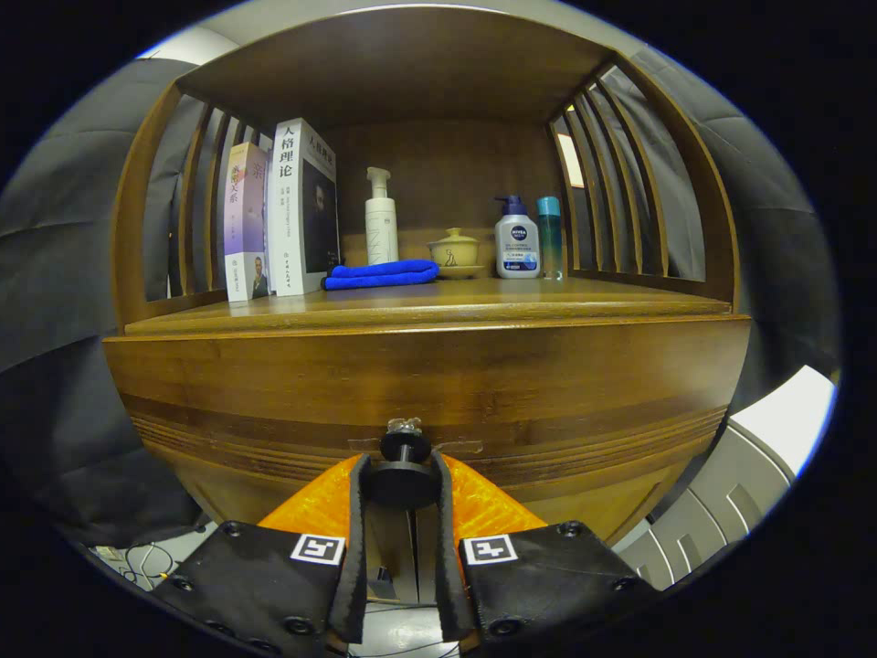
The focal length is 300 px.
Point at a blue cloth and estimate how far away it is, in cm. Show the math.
Position in the image: (402, 272)
Opposite edges: (323, 279), (437, 270)
Size in the image = sqrt((437 - 323)**2 + (279 - 270)**2) = 114 px
True size ~ 13.6 cm
Distance from the camera = focal length * true size / size in the image = 300 * 13.6 / 114 = 35.8 cm
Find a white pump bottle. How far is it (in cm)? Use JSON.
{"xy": [377, 206], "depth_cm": 37.3}
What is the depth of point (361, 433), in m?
0.172
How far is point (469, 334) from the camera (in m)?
0.153
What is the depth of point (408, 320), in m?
0.164
